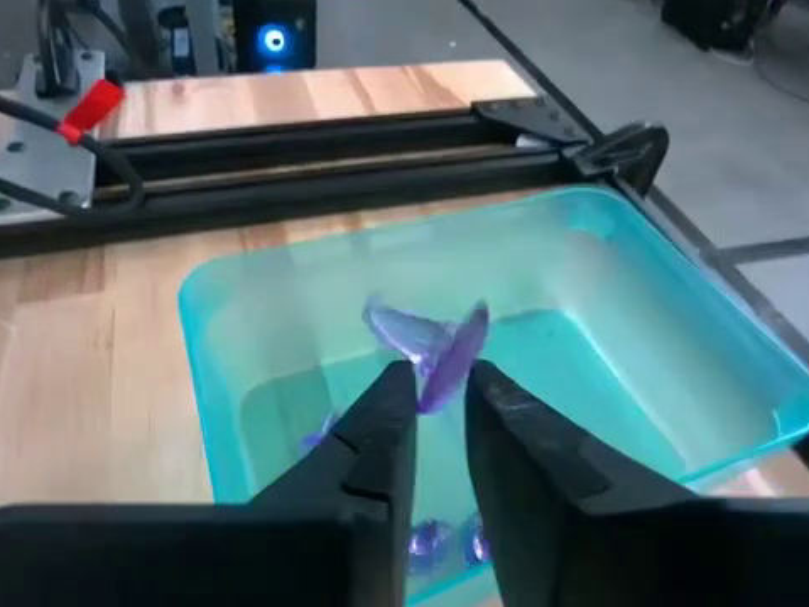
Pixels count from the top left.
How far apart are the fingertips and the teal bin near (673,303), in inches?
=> roughly 5.9 inches
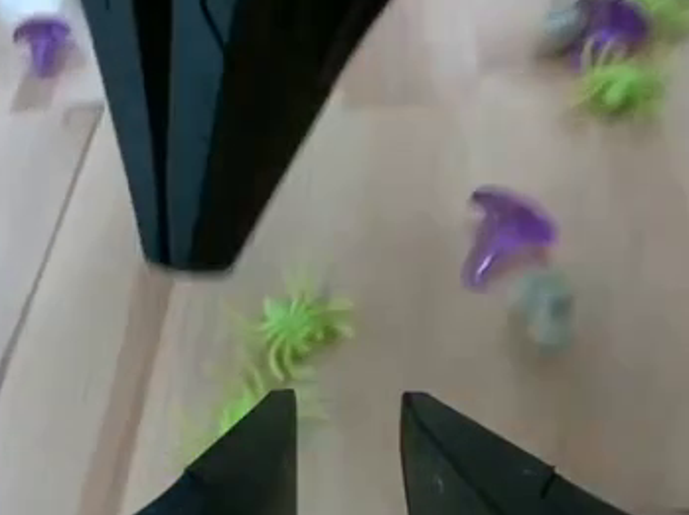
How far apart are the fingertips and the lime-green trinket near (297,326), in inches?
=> roughly 2.1 inches
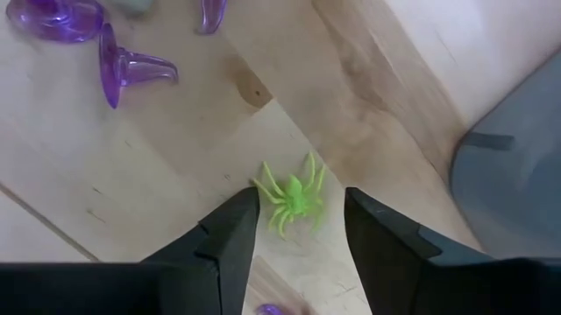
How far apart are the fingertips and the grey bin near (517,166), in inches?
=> roughly 3.0 inches
